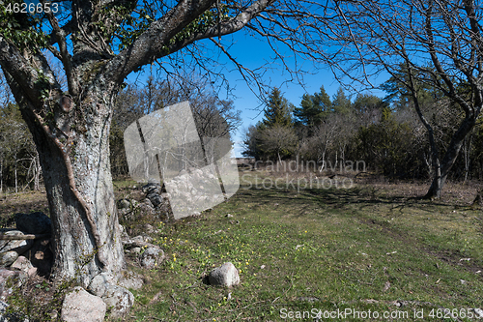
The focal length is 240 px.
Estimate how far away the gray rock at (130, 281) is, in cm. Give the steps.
Edge pixels: (118, 281), (143, 281)
Real size ≈ 34.9 cm
Size in the image = 143 - 118 = 25 px
Depth = focal length × real size / size in the image = 240 × 34.9 / 25 = 335.0 cm
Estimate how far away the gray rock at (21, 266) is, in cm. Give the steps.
Edge pixels: (13, 262), (36, 271)
Real size ≈ 31.9 cm
Size in the image = √((36 - 13)² + (271 - 262)²) = 25 px
Depth = focal length × real size / size in the image = 240 × 31.9 / 25 = 306.2 cm
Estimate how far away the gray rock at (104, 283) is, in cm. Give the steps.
Edge pixels: (91, 293), (112, 274)
Real size ≈ 34.8 cm
Size in the image = √((112 - 91)² + (293 - 274)²) = 28 px
Depth = focal length × real size / size in the image = 240 × 34.8 / 28 = 298.3 cm
